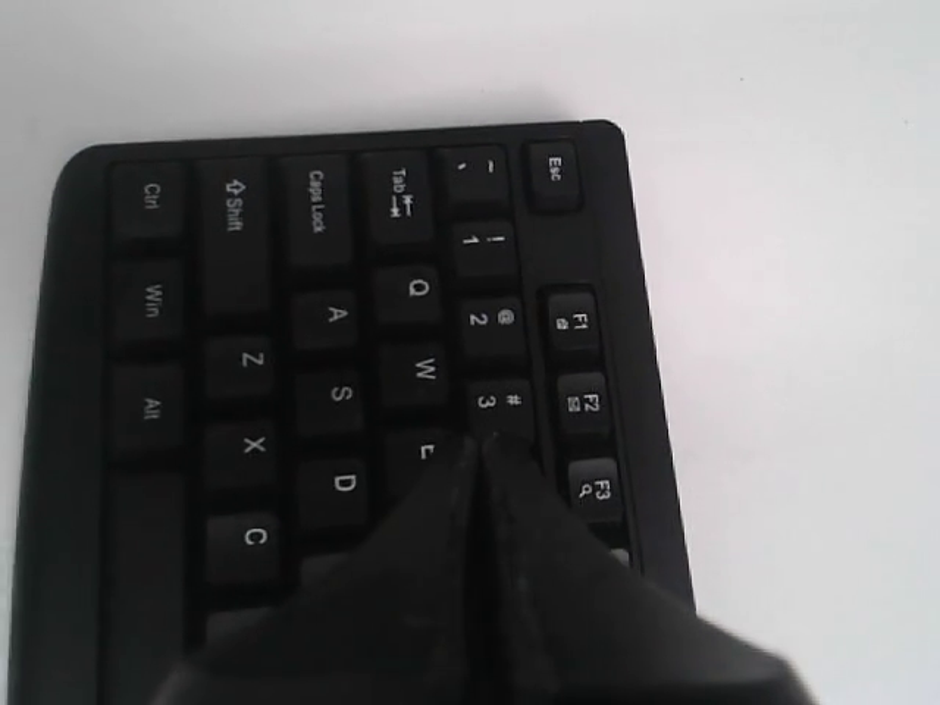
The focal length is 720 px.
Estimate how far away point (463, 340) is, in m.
0.17
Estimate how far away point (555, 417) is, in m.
0.16
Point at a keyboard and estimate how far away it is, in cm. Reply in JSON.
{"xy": [176, 322], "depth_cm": 16.2}
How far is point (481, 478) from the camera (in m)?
0.10
